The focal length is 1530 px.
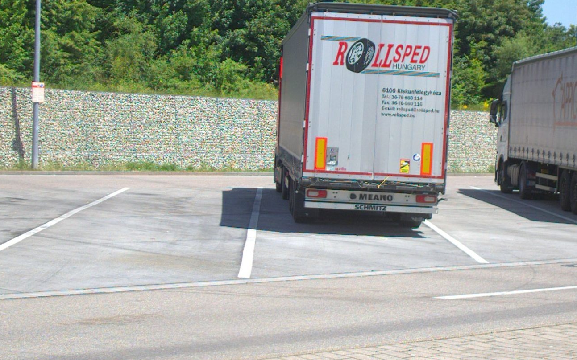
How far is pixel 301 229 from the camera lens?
89.9 ft

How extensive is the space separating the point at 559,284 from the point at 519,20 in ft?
176

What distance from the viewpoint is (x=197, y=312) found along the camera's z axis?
14662mm

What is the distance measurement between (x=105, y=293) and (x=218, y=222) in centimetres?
1124

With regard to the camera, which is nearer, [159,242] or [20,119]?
[159,242]

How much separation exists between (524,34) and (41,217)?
48.0 m

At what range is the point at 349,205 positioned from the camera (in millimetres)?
26805

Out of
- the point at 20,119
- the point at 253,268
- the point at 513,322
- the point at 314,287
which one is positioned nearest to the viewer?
the point at 513,322

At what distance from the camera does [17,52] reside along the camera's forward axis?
51.6 meters

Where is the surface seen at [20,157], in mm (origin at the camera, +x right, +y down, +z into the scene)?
(-8391, -688, 47888)

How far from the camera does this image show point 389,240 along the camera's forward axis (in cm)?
2628

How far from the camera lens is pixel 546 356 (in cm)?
1077

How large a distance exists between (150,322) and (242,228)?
527 inches

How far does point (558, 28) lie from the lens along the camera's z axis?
242 ft

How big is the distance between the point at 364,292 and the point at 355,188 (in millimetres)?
10934

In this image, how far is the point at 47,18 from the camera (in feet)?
171

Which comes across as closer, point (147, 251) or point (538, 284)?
point (538, 284)

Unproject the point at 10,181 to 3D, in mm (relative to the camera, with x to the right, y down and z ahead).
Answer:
(-7277, 38, 39979)

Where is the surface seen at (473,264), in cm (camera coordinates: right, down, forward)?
(269, 123, 2231)

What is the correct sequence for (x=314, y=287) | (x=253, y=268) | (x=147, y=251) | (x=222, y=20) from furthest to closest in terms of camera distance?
1. (x=222, y=20)
2. (x=147, y=251)
3. (x=253, y=268)
4. (x=314, y=287)

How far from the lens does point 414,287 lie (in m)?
17.8

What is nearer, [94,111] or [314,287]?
[314,287]

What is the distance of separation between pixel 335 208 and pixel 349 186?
2.85 metres
